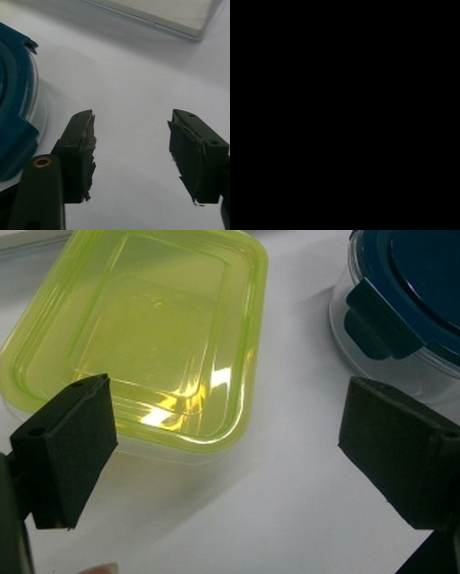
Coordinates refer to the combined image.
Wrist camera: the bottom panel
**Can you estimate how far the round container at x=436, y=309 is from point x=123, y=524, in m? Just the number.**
0.204

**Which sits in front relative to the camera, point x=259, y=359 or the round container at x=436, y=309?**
round container at x=436, y=309

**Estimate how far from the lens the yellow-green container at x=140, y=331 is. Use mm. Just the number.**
205

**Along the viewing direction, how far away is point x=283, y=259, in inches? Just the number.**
11.0

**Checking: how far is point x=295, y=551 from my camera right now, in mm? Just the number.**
169

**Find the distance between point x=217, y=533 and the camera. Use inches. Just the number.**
6.4

